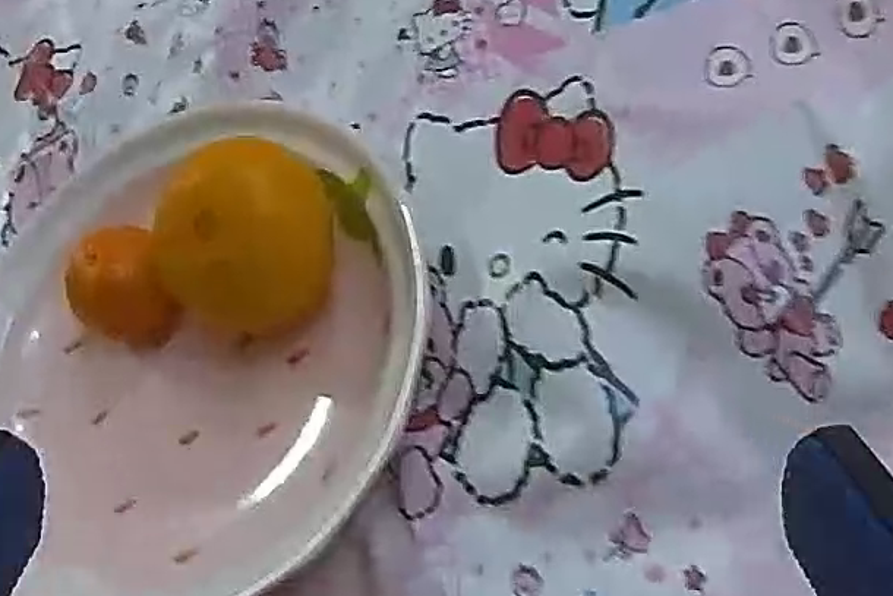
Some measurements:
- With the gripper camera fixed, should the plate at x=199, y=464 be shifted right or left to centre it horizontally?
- Right
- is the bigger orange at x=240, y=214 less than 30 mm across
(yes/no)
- No
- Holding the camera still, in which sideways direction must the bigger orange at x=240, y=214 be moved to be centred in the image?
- Right
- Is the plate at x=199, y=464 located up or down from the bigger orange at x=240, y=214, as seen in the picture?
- Down
